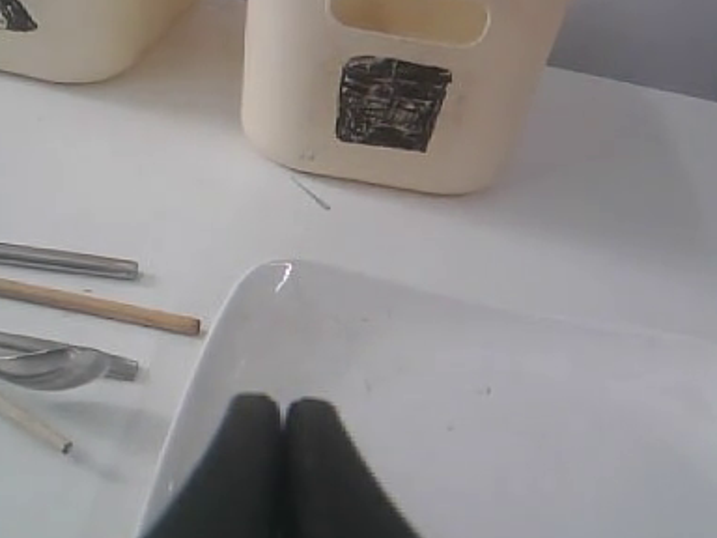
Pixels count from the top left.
(1) Which is further off, the spot at pixel 391,518 or the plate at 527,479?
Solution: Of the pair the spot at pixel 391,518 and the plate at 527,479, the one farther out is the plate at 527,479.
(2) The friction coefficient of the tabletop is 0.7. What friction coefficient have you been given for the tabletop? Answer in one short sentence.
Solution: The tabletop's friction coefficient is 0.7.
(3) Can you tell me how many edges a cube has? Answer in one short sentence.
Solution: A cube has twelve edges.
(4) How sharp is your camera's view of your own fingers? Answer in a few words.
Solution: Blurry and out of focus
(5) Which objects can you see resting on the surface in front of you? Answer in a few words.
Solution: White dish, thin rods, spoon-like object, beige containers
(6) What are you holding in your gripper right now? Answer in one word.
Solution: Nothing
